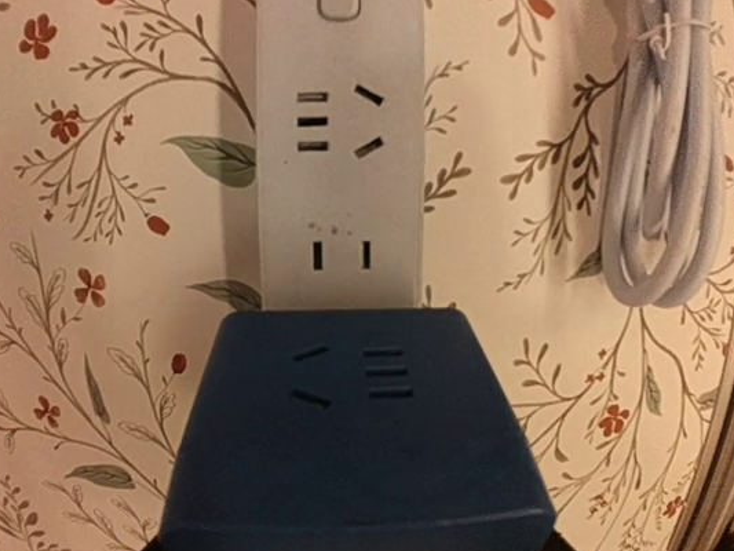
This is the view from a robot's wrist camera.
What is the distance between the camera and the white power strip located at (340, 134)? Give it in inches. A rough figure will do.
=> 5
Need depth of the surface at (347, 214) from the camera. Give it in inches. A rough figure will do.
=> 5
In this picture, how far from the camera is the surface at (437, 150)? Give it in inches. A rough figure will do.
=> 6
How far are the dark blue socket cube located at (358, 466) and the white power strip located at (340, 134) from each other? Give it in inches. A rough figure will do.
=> 3
